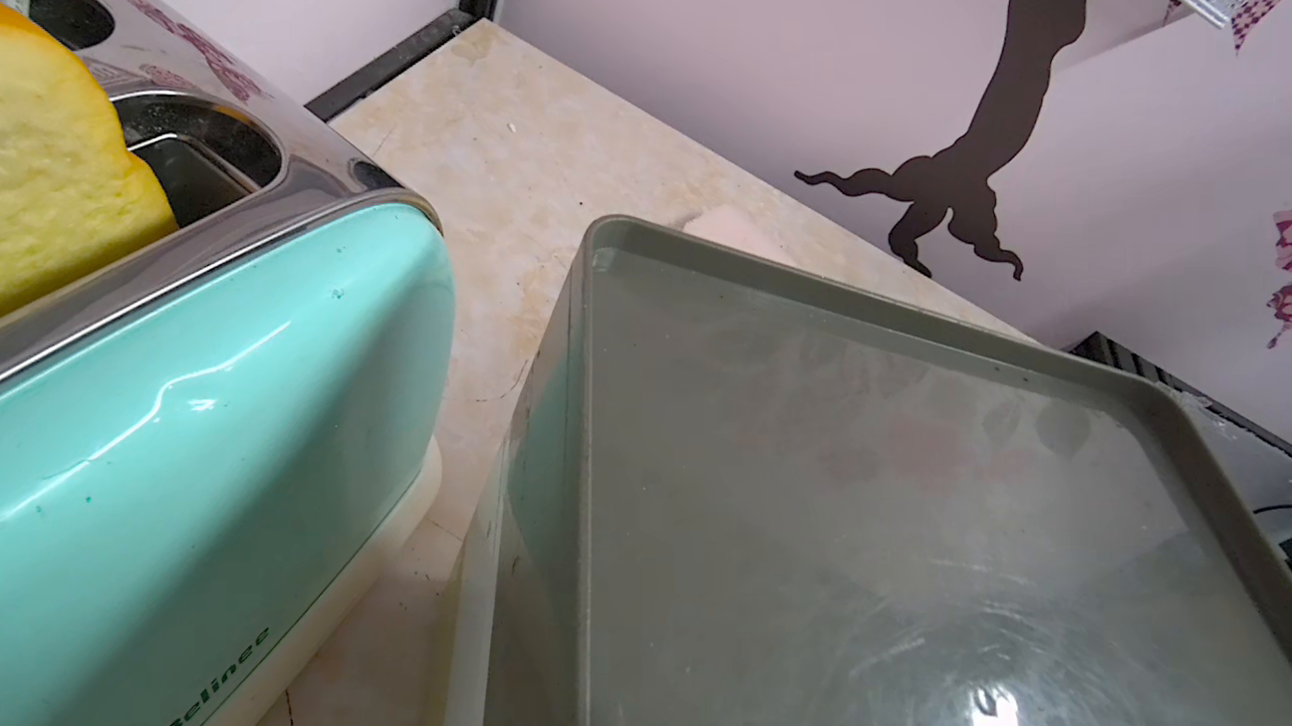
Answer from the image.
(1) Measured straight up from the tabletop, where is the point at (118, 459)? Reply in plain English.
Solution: It's 6.9 inches up.
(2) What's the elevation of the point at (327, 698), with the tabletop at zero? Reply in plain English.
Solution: It's 0.0 inches up.
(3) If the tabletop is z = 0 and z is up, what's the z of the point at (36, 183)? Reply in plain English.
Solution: Its height is 7.5 inches.
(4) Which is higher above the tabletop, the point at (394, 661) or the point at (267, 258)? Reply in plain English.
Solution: The point at (267, 258) is higher.
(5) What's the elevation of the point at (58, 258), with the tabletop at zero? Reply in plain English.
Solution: It's 6.9 inches up.
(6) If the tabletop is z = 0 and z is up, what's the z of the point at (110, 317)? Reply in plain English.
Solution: It's 7.4 inches up.
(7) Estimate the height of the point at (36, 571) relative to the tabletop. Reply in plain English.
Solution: It's 6.5 inches up.
